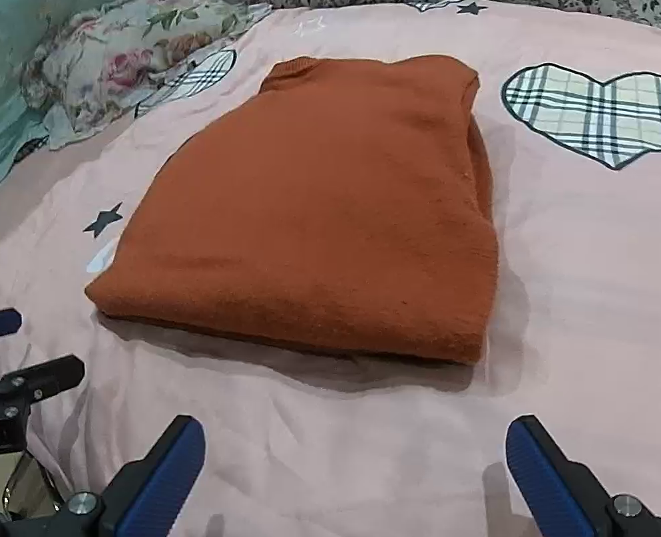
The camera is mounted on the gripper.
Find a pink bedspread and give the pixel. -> (x=623, y=333)
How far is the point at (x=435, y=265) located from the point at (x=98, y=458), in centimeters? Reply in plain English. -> Close to 20 cm.
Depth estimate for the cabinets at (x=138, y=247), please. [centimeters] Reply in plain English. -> I can't tell, because I don't see any cabinets.
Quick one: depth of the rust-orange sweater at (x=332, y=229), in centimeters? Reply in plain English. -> 20 cm, roughly.
